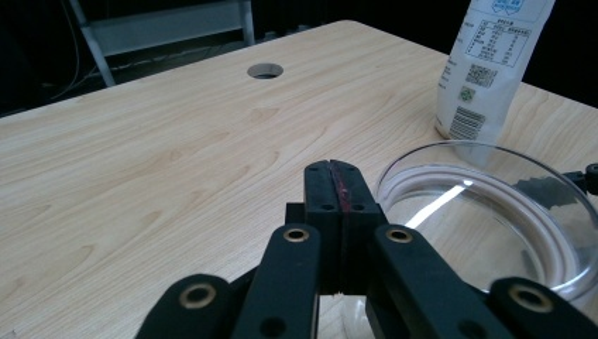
[request] Depth reading at the carton at pixel [485, 64] (millimeters)? Roughly is fine.
[reply] 248
[request] Is the spot at pixel [177, 23] more than 3100 mm from where the picture was taken? Write 1 for yes and 0 for no.
[reply] 0
[request] Let me know whether the spot at pixel [332, 67] is farther from the camera than 700 mm. Write 1 for yes and 0 for no.
[reply] 0
